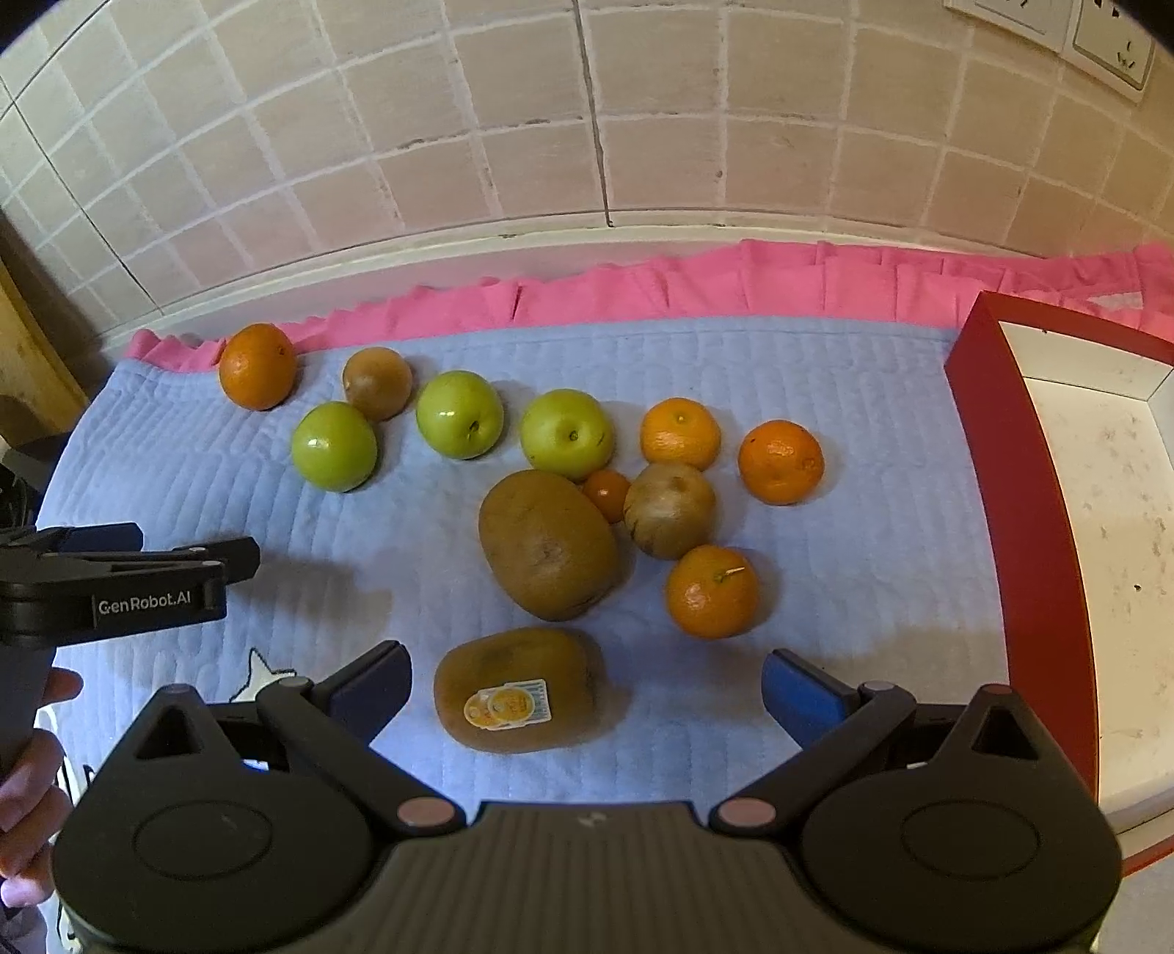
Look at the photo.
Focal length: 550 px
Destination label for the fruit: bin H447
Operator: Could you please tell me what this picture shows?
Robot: It shows green, orange and brown fruits spread out on a blue quilted mat, with black grippers in front and at the left.
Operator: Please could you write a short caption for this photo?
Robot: Assorted fruit on a blue quilted mat beside an open red box.
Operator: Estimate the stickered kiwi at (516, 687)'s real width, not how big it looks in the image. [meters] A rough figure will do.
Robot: 0.06 metres
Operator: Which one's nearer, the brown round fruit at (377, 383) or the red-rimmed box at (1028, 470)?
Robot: The red-rimmed box
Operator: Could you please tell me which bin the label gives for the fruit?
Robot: The label gives bin H447.
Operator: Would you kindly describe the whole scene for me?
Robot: Several green, orange and brown fruits lie on a light blue quilted mat with a pink ruffled edge, in front of a beige tiled wall. A black gripper reaches in from the bottom, and another one, held by a hand, is at the left. An open red box with a pale interior sits on the right.
